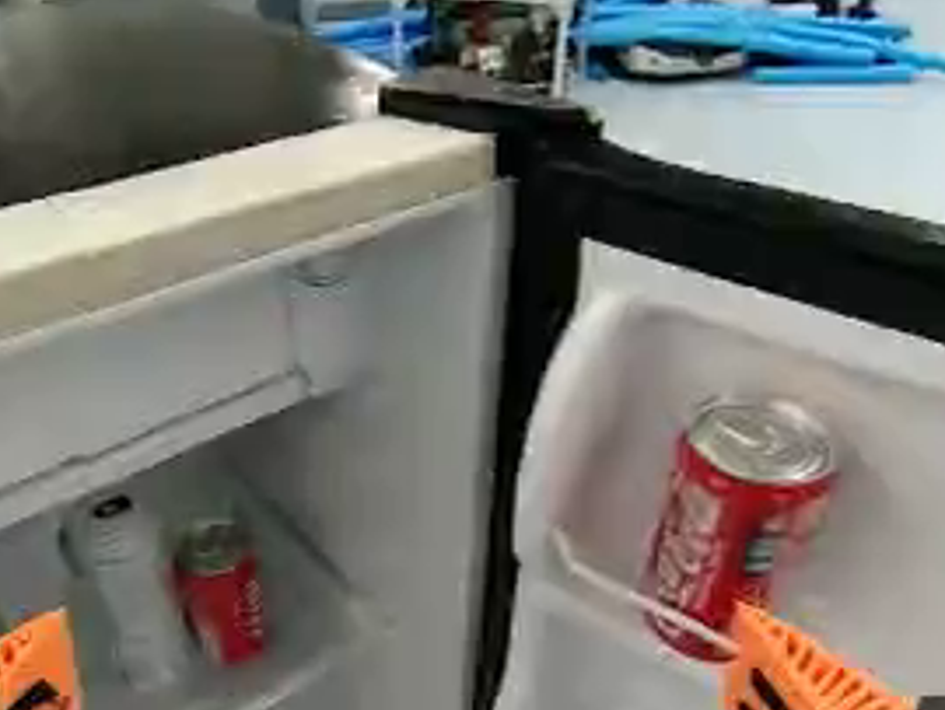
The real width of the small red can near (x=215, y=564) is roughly 6 centimeters.
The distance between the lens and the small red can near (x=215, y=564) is 56 centimeters.
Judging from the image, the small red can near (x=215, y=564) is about 11 centimeters long.
